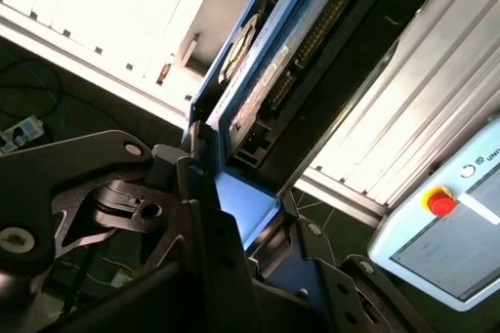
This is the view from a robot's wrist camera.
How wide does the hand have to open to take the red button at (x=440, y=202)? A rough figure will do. approx. 3 cm
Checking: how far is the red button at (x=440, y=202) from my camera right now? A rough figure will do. approx. 48 cm
